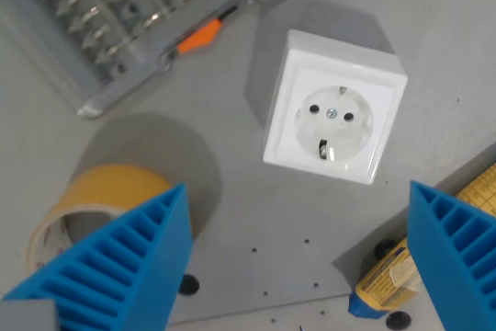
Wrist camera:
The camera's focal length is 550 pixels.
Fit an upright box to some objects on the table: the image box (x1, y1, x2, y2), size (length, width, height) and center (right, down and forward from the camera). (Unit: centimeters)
- white power socket: [264, 30, 407, 184]; [6.2, 6.2, 5.0]; [4.4, -3.4, 30.1] cm

